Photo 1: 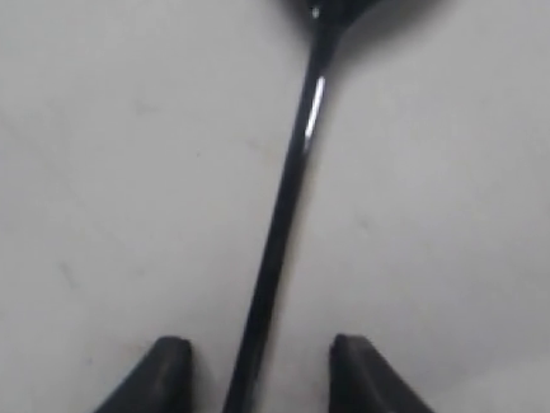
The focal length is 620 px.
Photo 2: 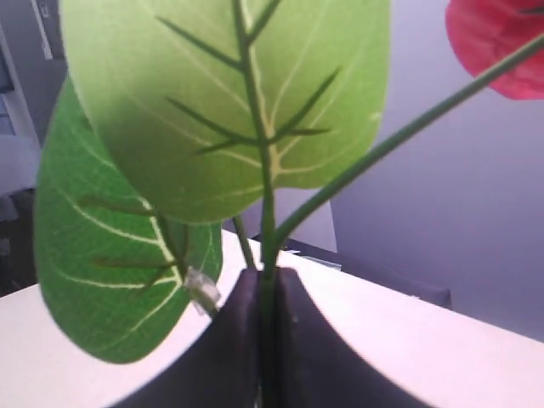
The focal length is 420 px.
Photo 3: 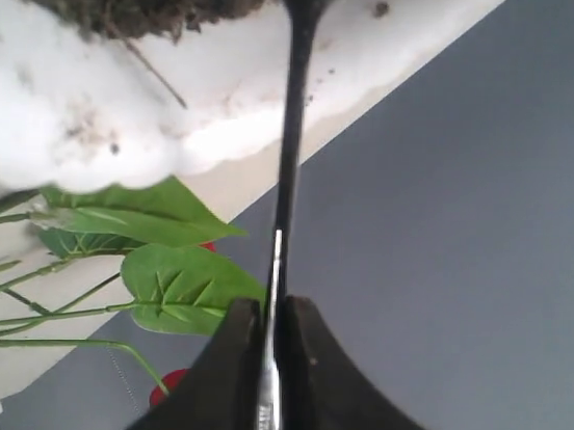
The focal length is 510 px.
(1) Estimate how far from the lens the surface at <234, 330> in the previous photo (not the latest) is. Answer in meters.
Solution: 0.083 m
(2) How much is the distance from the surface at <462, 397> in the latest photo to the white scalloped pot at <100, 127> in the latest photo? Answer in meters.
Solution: 0.674 m
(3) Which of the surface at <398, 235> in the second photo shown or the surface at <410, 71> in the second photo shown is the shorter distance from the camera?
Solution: the surface at <410, 71> in the second photo shown
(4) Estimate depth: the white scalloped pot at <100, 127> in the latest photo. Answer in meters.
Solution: 0.095 m
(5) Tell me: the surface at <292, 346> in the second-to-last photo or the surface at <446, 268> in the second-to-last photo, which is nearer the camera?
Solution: the surface at <292, 346> in the second-to-last photo
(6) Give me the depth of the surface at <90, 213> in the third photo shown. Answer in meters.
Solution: 0.230 m
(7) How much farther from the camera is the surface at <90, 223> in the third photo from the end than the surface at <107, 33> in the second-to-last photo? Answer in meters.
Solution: 0.032 m
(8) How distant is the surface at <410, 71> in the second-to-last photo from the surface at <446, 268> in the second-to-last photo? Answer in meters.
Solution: 0.337 m
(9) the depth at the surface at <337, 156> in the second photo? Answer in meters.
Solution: 0.103 m
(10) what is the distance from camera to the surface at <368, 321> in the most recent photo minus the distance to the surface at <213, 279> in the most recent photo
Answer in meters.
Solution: 0.427 m
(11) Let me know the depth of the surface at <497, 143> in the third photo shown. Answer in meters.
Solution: 0.594 m
